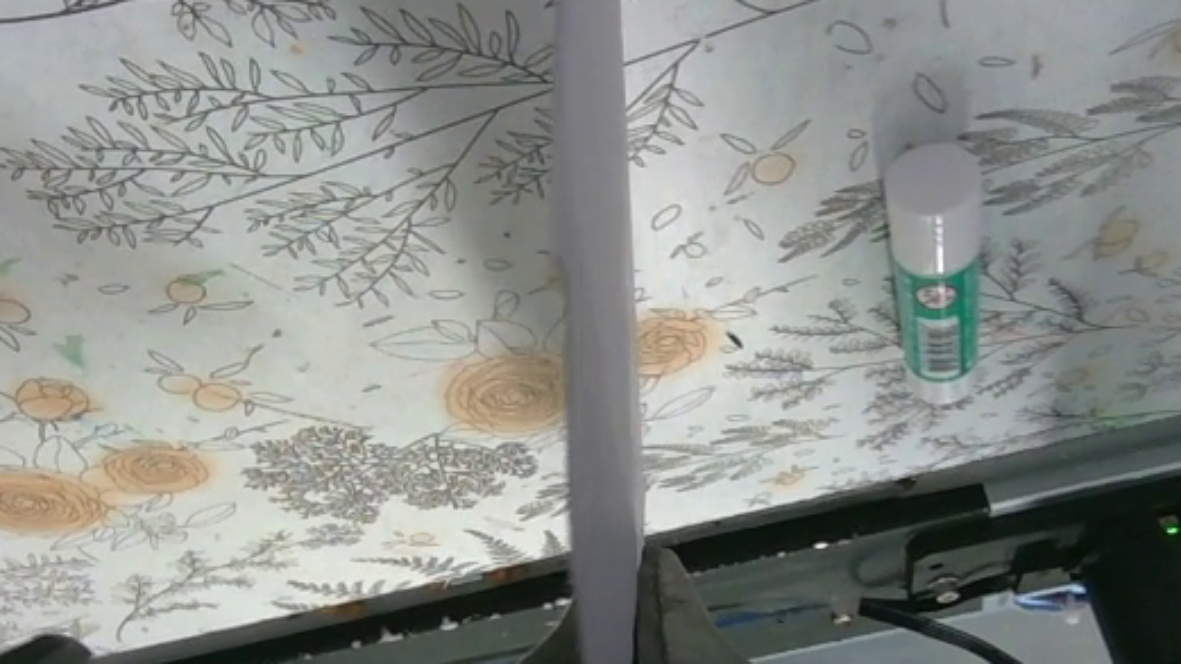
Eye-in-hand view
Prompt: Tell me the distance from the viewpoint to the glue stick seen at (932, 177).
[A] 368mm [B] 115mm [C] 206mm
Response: C

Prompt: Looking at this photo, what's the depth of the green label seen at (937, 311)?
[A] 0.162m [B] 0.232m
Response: B

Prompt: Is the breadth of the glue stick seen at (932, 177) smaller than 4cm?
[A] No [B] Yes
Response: B

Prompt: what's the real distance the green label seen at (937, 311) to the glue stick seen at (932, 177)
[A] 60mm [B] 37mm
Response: B

